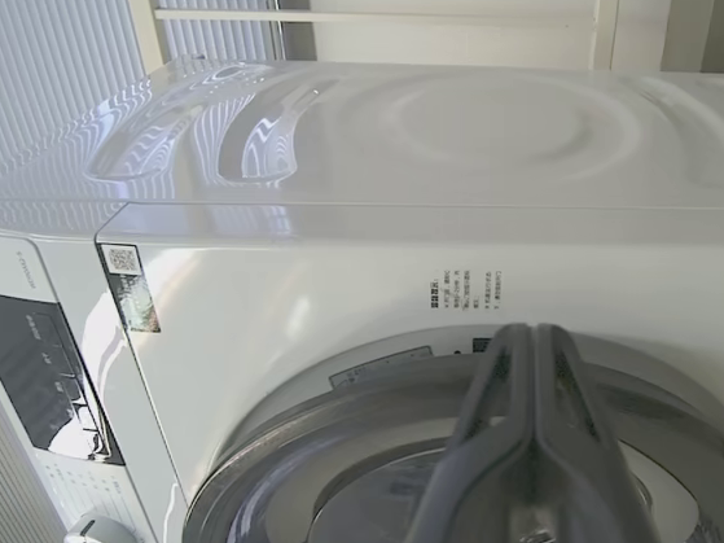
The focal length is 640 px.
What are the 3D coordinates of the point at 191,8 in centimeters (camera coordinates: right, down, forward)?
(-28.1, -44.1, 112.1)

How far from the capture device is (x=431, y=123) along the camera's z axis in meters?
0.53

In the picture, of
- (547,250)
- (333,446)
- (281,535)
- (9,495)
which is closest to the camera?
(547,250)

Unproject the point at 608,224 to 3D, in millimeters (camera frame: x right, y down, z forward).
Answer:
(153, -29, 376)

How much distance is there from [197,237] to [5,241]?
119 mm

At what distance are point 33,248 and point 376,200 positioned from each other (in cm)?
20.5

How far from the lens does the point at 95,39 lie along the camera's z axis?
47.01 inches

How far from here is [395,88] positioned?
0.60m

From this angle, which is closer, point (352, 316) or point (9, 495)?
point (352, 316)

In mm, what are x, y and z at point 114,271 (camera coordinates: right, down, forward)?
(-144, -1, 421)

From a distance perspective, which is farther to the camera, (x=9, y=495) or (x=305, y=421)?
(x=9, y=495)

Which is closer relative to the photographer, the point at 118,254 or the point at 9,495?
the point at 118,254

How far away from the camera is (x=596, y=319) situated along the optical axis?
0.39 metres

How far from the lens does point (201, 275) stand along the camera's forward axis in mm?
412

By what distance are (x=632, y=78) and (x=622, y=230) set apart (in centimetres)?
32.7

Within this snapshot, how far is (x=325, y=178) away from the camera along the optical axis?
456 millimetres

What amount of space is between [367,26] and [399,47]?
2.49 inches

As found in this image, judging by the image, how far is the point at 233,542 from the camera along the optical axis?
473 mm

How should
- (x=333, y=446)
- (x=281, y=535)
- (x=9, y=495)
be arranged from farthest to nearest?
(x=9, y=495), (x=281, y=535), (x=333, y=446)

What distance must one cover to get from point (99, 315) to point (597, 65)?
2.903 ft

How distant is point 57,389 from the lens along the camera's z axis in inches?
19.49

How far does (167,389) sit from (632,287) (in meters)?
0.31

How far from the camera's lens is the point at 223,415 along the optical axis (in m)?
0.47
